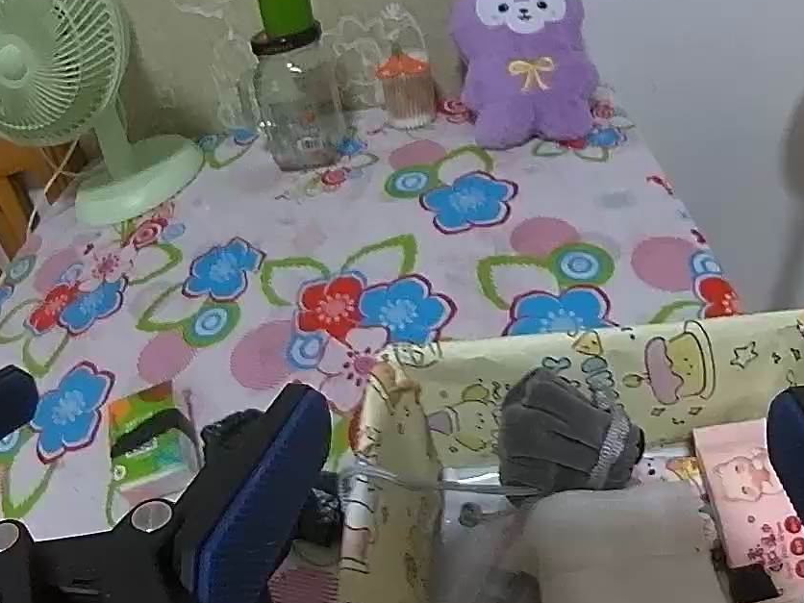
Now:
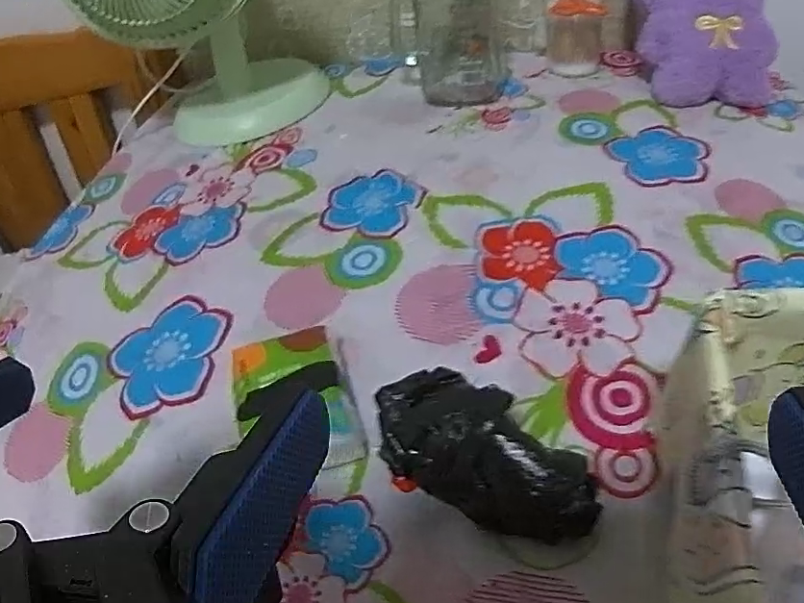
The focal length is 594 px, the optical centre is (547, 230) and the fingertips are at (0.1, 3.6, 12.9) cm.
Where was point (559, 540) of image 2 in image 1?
[328, 542]
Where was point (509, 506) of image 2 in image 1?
[299, 517]
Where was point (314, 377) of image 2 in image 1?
[163, 421]
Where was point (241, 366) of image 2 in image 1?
[112, 417]
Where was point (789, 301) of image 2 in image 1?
[448, 353]
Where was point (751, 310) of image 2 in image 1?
[416, 361]
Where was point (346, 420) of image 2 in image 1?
[183, 453]
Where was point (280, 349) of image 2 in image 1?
[139, 401]
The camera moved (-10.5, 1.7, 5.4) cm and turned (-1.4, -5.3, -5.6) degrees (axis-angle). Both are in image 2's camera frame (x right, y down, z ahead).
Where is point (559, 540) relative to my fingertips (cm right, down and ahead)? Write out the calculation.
Match in image 1: (328, 542)
Lens distortion: too large to triangulate
Depth by eye ≈ 21.3 cm
Right of the camera ≈ 0.5 cm
Down from the camera ≈ 12.3 cm
From the fingertips = (right, down, depth) - fingertips = (0.5, 12.3, 21.3) - (0.1, 3.6, 12.9) = (0.4, 8.7, 8.4) cm
If I closed now, would that point be between the fingertips? no
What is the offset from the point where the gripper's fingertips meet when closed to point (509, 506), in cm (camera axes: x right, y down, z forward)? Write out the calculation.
Match in image 1: (299, 517)
Lens distortion: too large to triangulate
Depth by eye ≈ 21.3 cm
Right of the camera ≈ -1.5 cm
Down from the camera ≈ 10.7 cm
From the fingertips = (right, down, depth) - fingertips = (-1.5, 10.7, 21.3) - (0.1, 3.6, 12.9) = (-1.6, 7.1, 8.4) cm
If I closed now, would that point be between the fingertips? no
